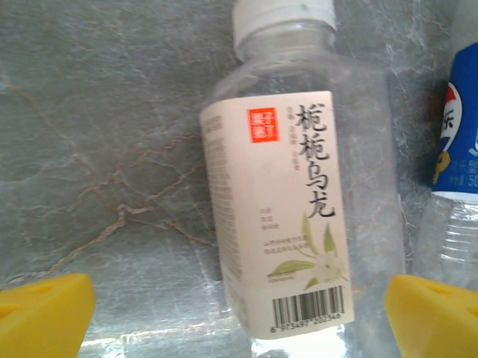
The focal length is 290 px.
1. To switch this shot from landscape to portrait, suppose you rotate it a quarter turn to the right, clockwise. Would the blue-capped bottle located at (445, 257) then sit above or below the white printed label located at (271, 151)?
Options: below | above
below
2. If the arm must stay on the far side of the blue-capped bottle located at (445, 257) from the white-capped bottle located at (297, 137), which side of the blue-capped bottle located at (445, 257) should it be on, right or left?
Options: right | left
right
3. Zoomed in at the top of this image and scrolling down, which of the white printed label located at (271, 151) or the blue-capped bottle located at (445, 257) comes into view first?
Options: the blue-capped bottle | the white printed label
the white printed label
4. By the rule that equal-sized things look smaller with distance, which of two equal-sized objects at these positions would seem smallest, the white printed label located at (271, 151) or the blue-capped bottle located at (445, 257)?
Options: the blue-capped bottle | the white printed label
the blue-capped bottle
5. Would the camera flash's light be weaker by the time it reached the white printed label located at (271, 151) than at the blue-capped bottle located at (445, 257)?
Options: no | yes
no
